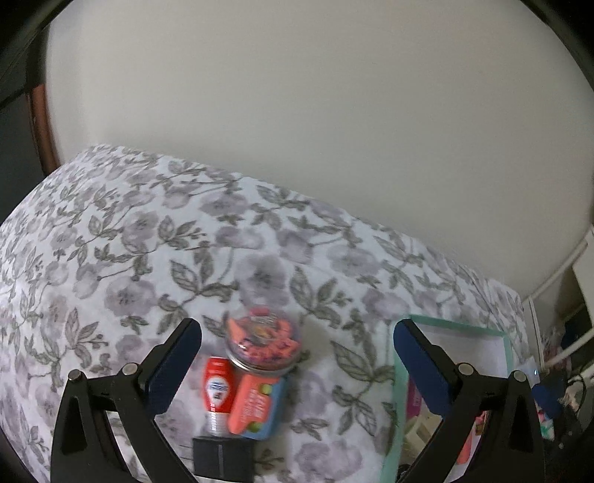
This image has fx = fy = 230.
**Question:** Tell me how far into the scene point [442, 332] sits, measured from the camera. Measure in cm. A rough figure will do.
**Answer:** 25 cm

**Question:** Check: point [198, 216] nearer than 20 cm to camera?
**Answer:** Nope

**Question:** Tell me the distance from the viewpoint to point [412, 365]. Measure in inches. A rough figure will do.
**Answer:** 3 in

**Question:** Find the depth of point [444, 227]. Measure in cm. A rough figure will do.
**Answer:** 34 cm

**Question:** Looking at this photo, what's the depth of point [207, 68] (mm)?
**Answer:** 275 mm

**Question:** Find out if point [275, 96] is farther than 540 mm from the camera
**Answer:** Nope

